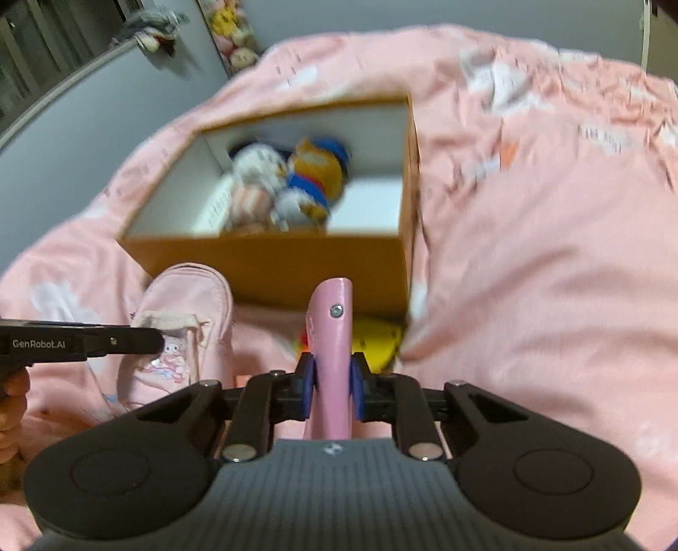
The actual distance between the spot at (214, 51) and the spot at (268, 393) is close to 239.1 cm.
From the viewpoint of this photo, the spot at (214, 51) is 161.4 cm away.
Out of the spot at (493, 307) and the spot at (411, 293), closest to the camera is the spot at (493, 307).
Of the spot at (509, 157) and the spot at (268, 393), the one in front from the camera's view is the spot at (268, 393).
